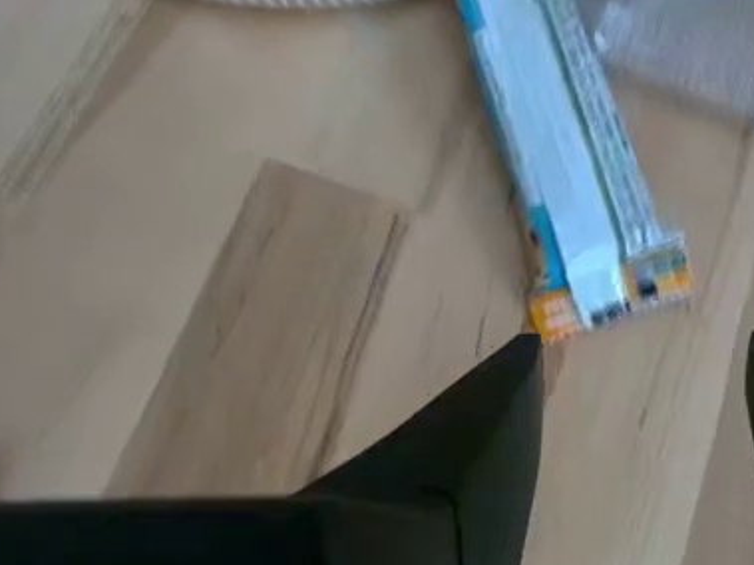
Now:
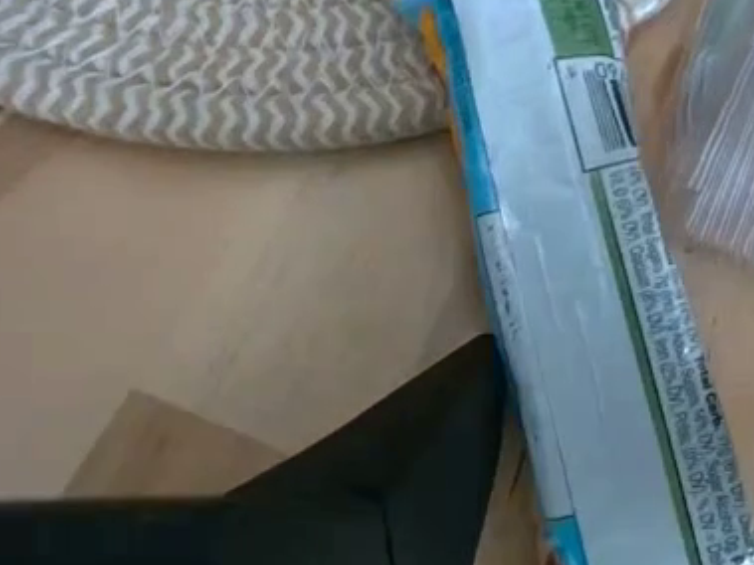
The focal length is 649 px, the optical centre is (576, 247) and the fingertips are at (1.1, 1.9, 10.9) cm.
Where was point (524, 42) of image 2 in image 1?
out of view
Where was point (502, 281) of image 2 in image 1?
[491, 73]
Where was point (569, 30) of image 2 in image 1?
out of view
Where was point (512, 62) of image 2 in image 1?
out of view
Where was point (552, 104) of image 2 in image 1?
out of view
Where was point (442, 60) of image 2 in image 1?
out of view
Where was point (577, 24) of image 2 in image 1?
out of view
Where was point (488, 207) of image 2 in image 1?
[477, 24]
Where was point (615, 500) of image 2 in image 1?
[567, 192]
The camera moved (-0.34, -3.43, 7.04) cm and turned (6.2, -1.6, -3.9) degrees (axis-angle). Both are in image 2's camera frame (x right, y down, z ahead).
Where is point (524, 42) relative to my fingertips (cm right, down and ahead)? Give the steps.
Match in image 1: out of view, so can't triangulate
Depth ≈ 11.1 cm
Right of the camera = (x - centre x) * depth / focal length = (524 - 576) * 11.1 / 649 = -0.9 cm
Down from the camera = (y - centre y) * depth / focal length = (42 - 247) * 11.1 / 649 = -3.5 cm
From the fingertips = (right, down, depth) - fingertips = (-0.9, -3.5, 11.1) - (1.1, 1.9, 10.9) = (-2.0, -5.4, 0.2) cm
Would the fingertips close on that exact spot? no
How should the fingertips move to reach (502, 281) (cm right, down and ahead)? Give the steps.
Match in image 1: (491, 73)
Lens distortion: small
Corrected for the turn = (491, 73) rotated by (-6.2, 1.6, 3.9) degrees = (520, 142)
Parallax in y = 142 - 281 = -139 px
Pixels from centre = 142 - 247 = -105 px
Depth = (focal length * move down - pixels from centre * move ahead) / parallax = (649 * (-3.43) - (-105) * 7.04) / (-139) = (-2226.07 - (-739.2)) / (-139) = -1486.87 / (-139) = 10.7 cm
Right of the camera = (x - centre x) * depth / focal length = (502 - 576) * 10.7 / 649 = -1.2 cm
Down from the camera = (y - centre y) * depth / focal length = (281 - 247) * 10.7 / 649 = 0.6 cm
From the fingertips = (right, down, depth) - fingertips = (-1.2, 0.6, 10.7) - (1.1, 1.9, 10.9) = (-2.3, -1.3, -0.2) cm
Would the fingertips close on that exact spot? maybe
